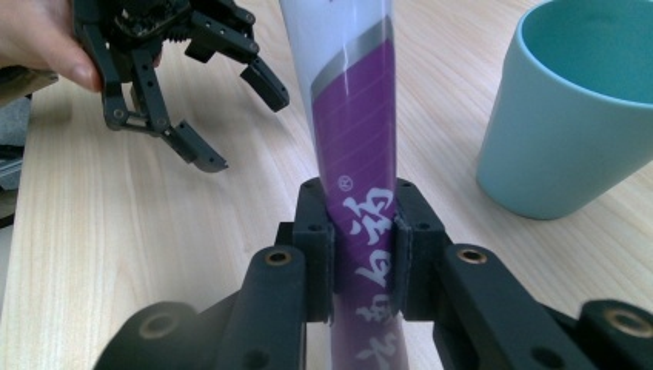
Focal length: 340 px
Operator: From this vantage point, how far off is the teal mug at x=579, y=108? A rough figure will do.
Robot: 132 mm
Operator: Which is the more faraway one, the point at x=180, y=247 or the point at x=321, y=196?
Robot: The point at x=180, y=247
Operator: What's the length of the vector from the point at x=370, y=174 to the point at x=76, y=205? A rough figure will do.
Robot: 257 mm
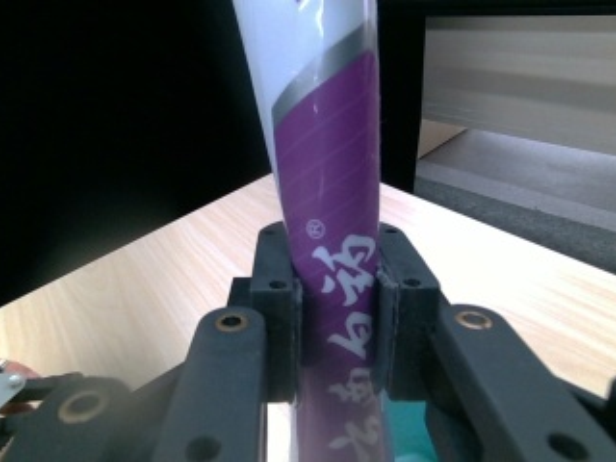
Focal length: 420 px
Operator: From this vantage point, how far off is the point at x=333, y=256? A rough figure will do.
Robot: 81 mm
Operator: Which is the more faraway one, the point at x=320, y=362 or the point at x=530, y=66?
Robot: The point at x=530, y=66
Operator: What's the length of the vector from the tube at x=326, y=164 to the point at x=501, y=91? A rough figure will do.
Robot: 1698 mm
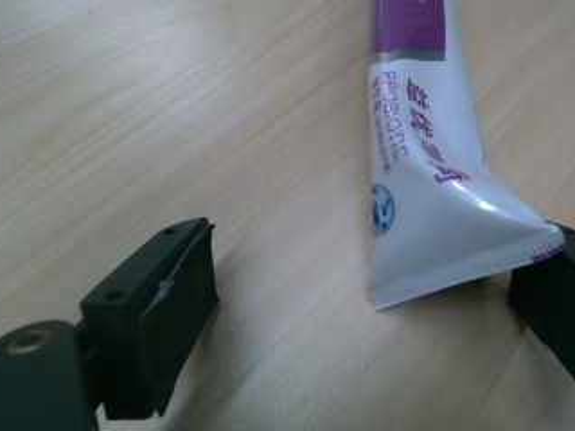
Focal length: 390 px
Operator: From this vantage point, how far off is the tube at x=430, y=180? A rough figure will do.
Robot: 85 mm
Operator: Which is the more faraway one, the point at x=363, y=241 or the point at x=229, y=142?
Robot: The point at x=229, y=142
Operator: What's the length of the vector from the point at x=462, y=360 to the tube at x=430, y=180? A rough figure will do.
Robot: 48 mm
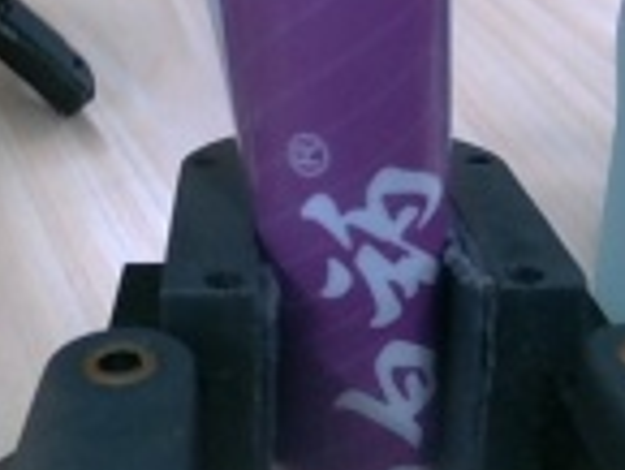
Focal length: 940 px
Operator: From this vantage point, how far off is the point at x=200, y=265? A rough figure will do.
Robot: 79 mm
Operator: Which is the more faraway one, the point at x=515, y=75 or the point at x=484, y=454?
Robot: The point at x=515, y=75
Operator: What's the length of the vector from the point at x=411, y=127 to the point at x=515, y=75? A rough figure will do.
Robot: 233 mm
